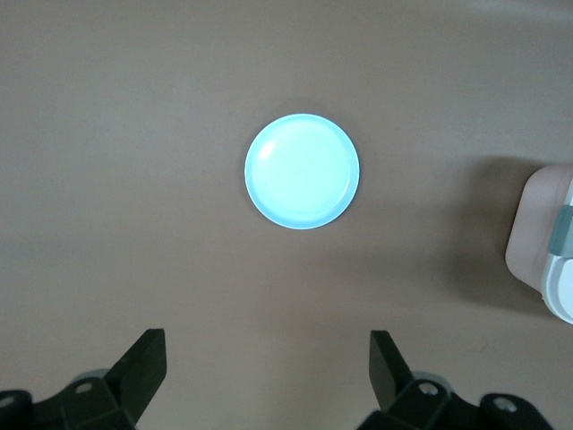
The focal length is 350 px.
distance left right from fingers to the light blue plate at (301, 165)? 29 mm right, approximately.
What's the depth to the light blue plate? It's 576 mm away.
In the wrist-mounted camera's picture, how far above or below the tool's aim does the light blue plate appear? Around 114 mm up, I think.
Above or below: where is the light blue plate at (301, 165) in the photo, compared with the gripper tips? In the photo, the light blue plate at (301, 165) is above the gripper tips.
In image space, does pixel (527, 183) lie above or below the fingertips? In the photo, pixel (527, 183) is above the fingertips.
